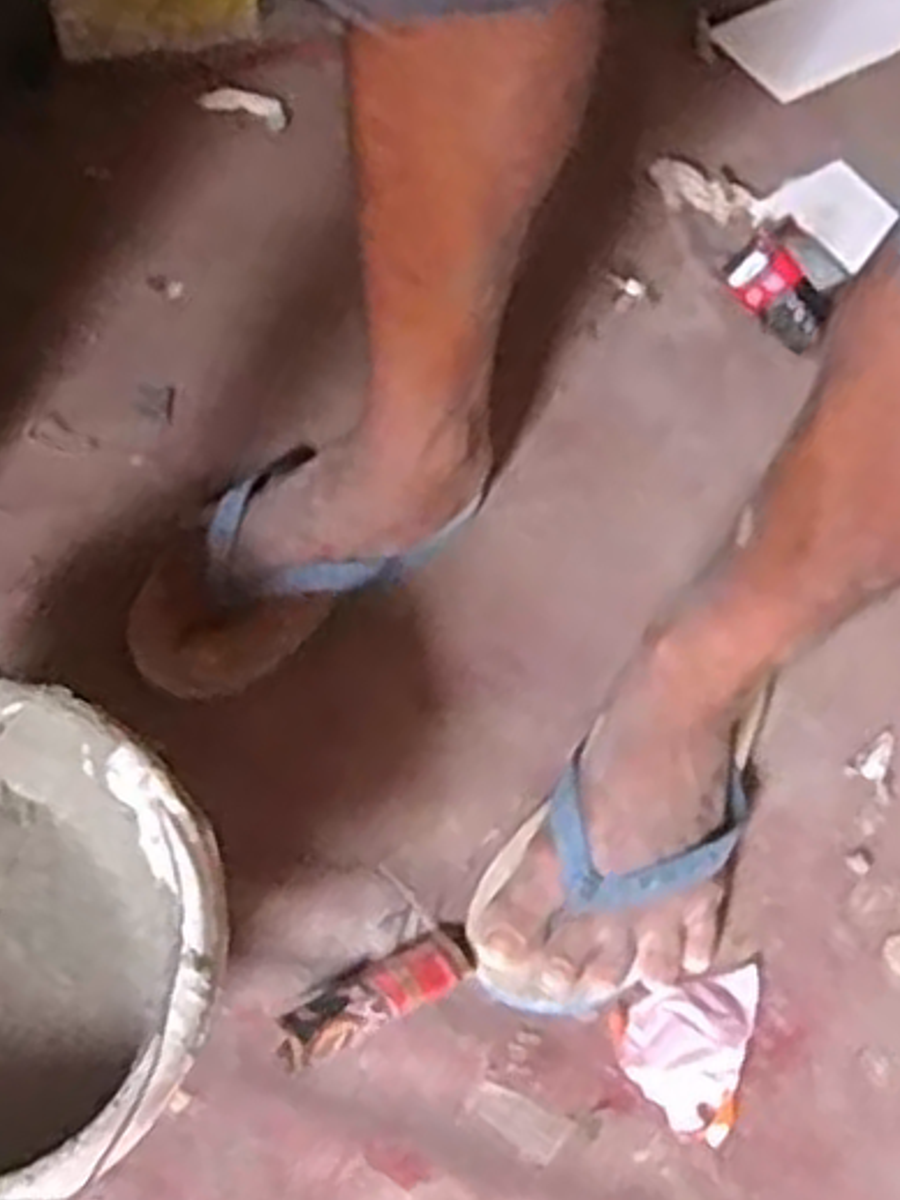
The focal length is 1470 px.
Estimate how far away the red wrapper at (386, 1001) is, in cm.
77.6
